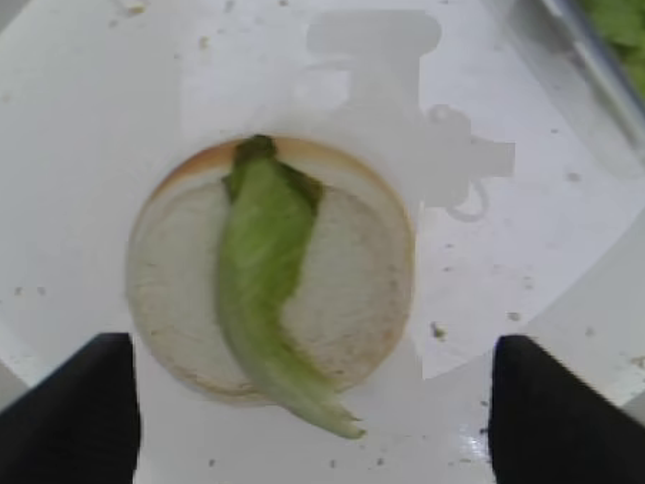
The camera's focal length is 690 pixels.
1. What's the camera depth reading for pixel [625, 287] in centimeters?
23.1
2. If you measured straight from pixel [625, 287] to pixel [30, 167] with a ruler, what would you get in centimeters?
20.1
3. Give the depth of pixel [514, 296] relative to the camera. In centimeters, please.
23.5
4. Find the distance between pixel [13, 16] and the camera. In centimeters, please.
22.0
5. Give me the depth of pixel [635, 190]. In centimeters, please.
22.2
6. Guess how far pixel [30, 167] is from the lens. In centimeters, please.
23.4
